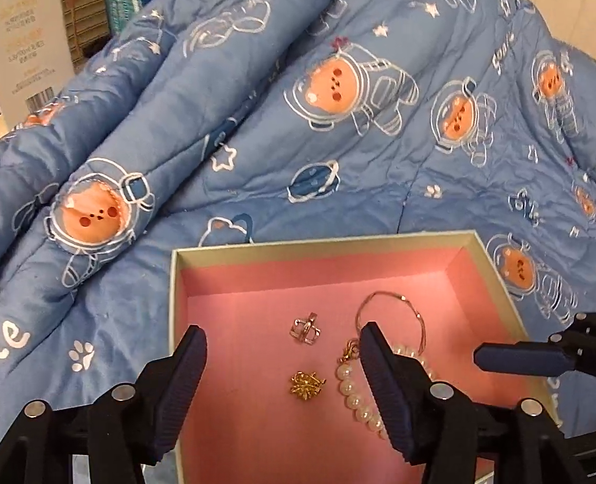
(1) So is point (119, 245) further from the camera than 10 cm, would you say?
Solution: Yes
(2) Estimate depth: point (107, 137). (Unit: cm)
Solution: Approximately 18.1 cm.
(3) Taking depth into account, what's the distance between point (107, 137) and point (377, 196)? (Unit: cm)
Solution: The distance is about 22.2 cm.
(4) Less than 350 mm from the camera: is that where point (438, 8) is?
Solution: Yes
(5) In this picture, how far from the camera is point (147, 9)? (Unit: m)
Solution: About 0.233 m from the camera.
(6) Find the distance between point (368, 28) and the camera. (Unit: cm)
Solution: I'd say 23.4 cm.
